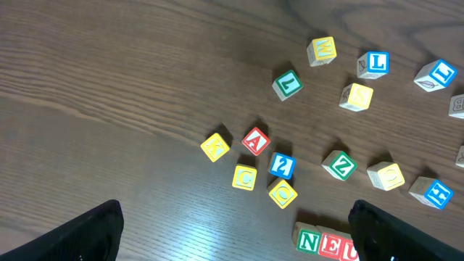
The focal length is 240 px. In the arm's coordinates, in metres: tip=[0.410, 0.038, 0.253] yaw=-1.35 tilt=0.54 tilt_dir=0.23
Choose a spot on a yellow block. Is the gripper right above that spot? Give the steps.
Yellow block: pixel (245, 172)
Where the gripper would land: (233, 168)
Error right in the image ≈ 0.016 m
Error up in the image ≈ -0.005 m
Image right, in the arm's axes = (cos(yaw), sin(yaw)) = (cos(-1.35), sin(-1.35)) = (0.219, -0.976)
Image up, in the arm's axes = (-sin(yaw), cos(yaw)) = (0.976, 0.219)
Move = error right · image right + error up · image up = 0.016 · (0.219, -0.976) + (-0.005) · (0.976, 0.219) = (-0.001, -0.017) m
New position = tip + move = (0.410, 0.038) + (-0.001, -0.017) = (0.409, 0.021) m
Distance to move = √((-0.001)² + (-0.017)²) = 0.017 m
Lined up (within 0.02 m)? 0.017 < 0.02, so yes
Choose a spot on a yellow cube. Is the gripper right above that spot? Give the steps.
Yellow cube: pixel (214, 147)
Where the gripper would land: (233, 168)
Error right in the image ≈ -0.026 m
Error up in the image ≈ 0.030 m
Image right, in the arm's axes = (cos(yaw), sin(yaw)) = (cos(-1.35), sin(-1.35)) = (0.219, -0.976)
Image up, in the arm's axes = (-sin(yaw), cos(yaw)) = (0.976, 0.219)
Move = error right · image right + error up · image up = -0.026 · (0.219, -0.976) + 0.030 · (0.976, 0.219) = (0.024, 0.032) m
New position = tip + move = (0.410, 0.038) + (0.024, 0.032) = (0.434, 0.070) m
Distance to move = √(0.024² + 0.032²) = 0.040 m
Lined up (within 0.02 m)? 0.040 ≥ 0.02, so no
